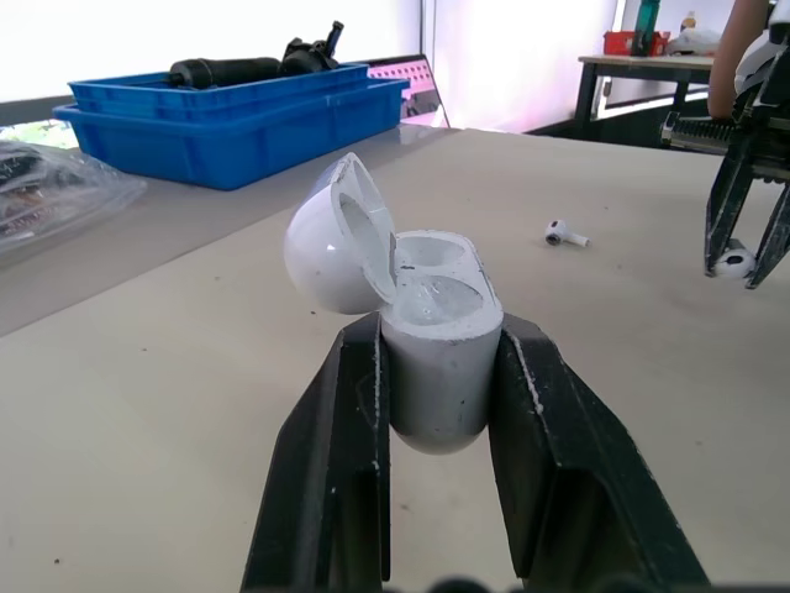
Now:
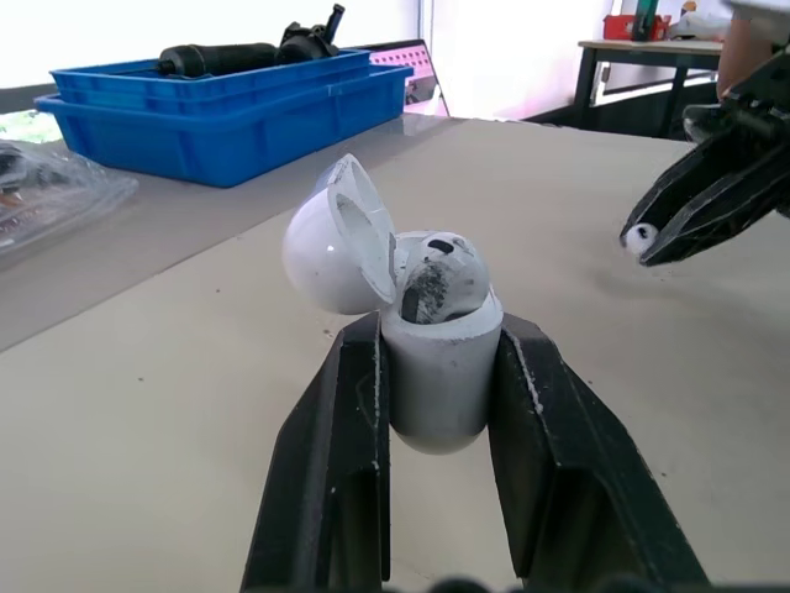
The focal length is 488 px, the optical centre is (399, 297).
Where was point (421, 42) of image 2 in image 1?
[423, 57]
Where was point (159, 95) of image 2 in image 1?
[168, 105]
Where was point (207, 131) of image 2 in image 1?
[212, 137]
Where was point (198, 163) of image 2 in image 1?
[203, 167]
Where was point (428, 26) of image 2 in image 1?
[431, 42]
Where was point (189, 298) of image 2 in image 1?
[190, 284]
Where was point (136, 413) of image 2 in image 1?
[140, 375]
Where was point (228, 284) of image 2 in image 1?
[226, 273]
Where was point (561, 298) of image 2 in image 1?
[527, 286]
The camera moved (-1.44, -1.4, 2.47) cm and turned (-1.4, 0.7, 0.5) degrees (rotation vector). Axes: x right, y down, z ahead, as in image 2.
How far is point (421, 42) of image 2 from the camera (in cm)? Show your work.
Match in image 1: (423, 57)
Lens distortion: small
Corrected for the turn = (423, 57) rotated by (1.4, -0.7, -0.5) degrees = (415, 42)
Parallax in x = 415 - 421 = -6 px, too small to triangulate
Depth by eye ≈ 116.3 cm
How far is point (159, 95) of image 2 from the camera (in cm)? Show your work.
Match in image 1: (168, 105)
Lens distortion: small
Corrected for the turn = (168, 105) rotated by (1.4, -0.7, -0.5) degrees = (157, 92)
Parallax in y = 92 - 95 = -3 px, too small to triangulate
Depth by eye ≈ 39.0 cm
